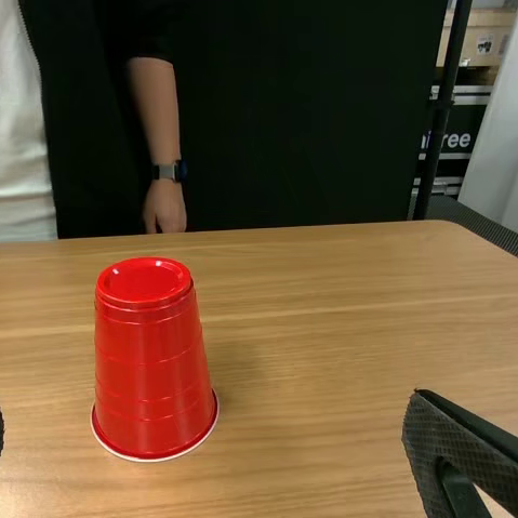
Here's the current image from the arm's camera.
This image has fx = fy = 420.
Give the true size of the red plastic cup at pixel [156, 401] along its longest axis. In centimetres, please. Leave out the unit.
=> 13.7
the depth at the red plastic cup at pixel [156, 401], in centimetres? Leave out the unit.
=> 26.5
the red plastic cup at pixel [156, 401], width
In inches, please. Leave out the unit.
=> 2.9
